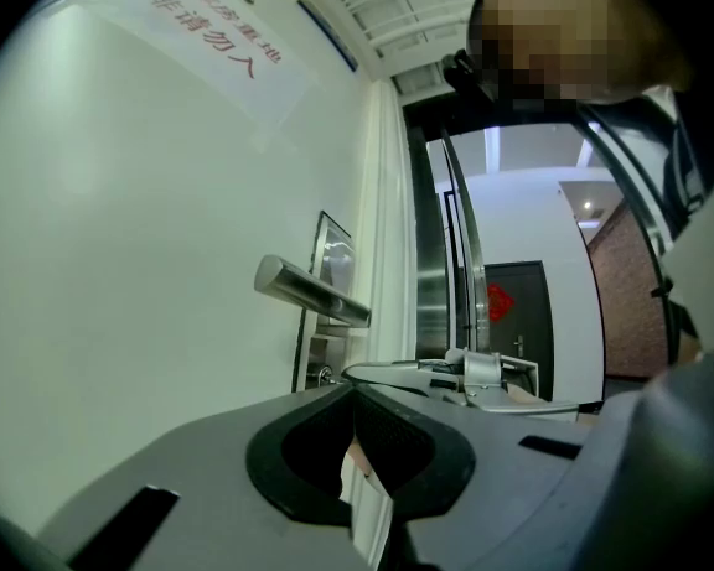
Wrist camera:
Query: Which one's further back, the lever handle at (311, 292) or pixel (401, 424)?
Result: The lever handle at (311, 292).
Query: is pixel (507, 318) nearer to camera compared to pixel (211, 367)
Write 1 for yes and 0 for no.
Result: 0
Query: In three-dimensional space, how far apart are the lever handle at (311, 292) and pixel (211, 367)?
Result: Around 9.3 cm.
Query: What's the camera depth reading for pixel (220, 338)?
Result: Around 11.3 cm.
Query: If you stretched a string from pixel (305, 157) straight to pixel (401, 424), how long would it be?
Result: Around 27.6 cm.
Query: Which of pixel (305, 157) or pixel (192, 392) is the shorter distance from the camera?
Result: Pixel (192, 392).
